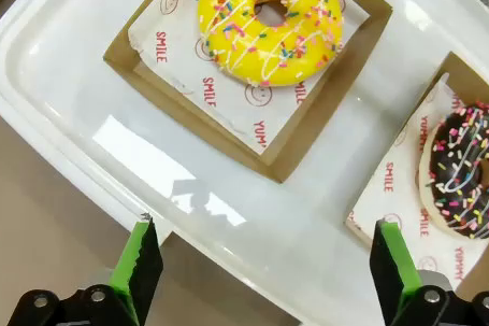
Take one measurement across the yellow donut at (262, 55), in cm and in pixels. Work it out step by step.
Real size ≈ 8.9 cm
Edges: (199, 16), (341, 16)
Size in the image = 341 - 199 = 142 px
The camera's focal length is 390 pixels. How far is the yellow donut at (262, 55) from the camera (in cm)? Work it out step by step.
Depth = focal length × real size / size in the image = 390 × 8.9 / 142 = 24.4 cm
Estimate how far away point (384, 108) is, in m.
0.262
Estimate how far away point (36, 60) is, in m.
0.237
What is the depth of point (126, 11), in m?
0.252
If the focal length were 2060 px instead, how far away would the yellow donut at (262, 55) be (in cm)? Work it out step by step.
Depth = focal length × real size / size in the image = 2060 × 8.9 / 142 = 129.1 cm
